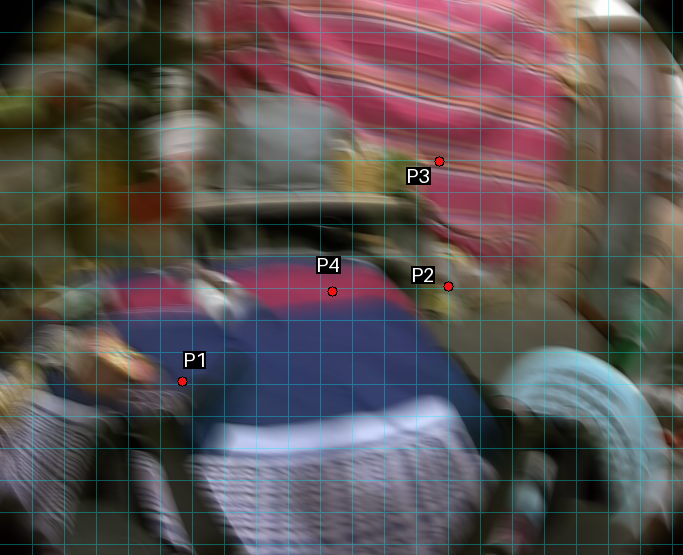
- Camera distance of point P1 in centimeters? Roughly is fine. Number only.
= 22
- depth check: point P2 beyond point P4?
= yes
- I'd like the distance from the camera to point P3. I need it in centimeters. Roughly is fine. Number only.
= 108
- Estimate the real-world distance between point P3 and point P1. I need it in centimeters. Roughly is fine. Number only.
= 125
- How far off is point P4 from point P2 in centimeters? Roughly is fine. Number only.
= 84
